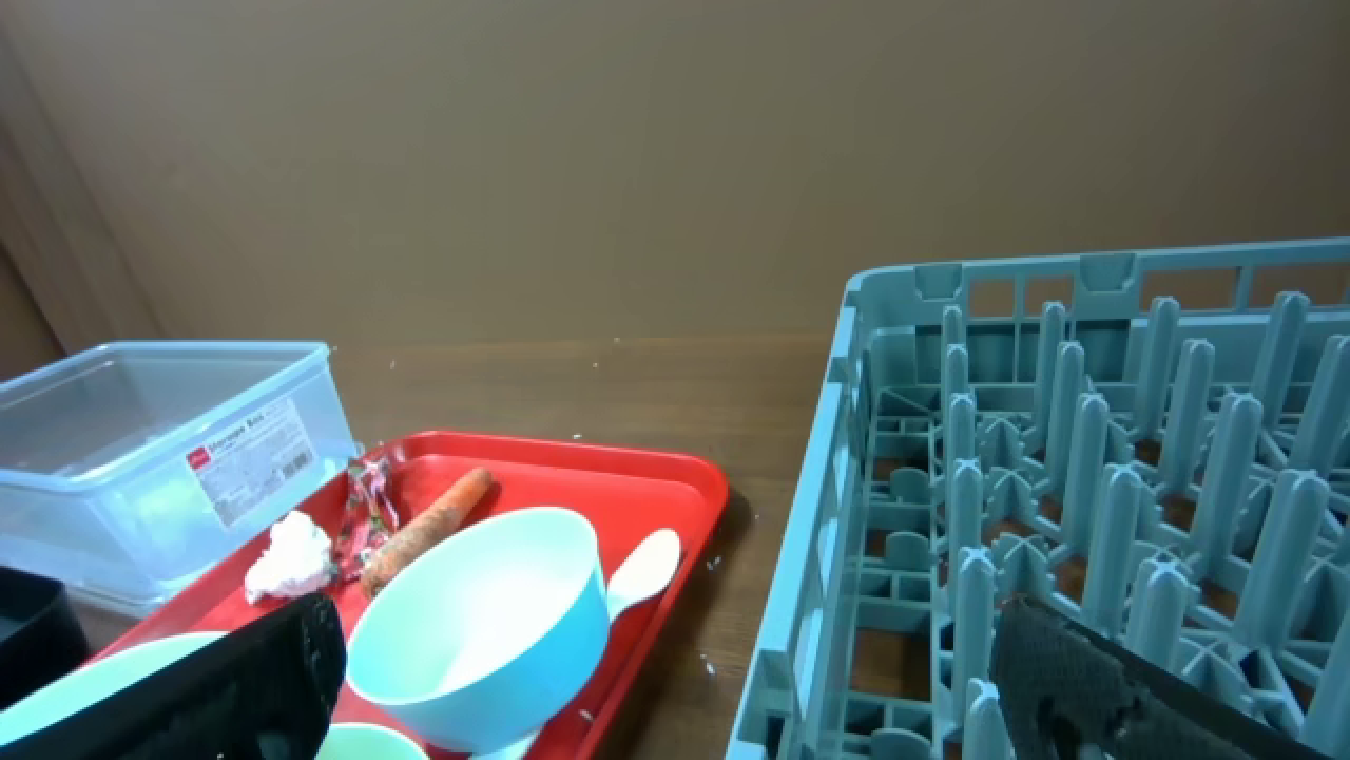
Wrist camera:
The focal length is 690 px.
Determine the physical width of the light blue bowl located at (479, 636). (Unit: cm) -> About 10.7 cm
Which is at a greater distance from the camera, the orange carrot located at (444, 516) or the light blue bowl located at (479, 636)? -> The orange carrot
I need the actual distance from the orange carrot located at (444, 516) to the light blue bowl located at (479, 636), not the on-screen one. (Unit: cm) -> About 9.5 cm
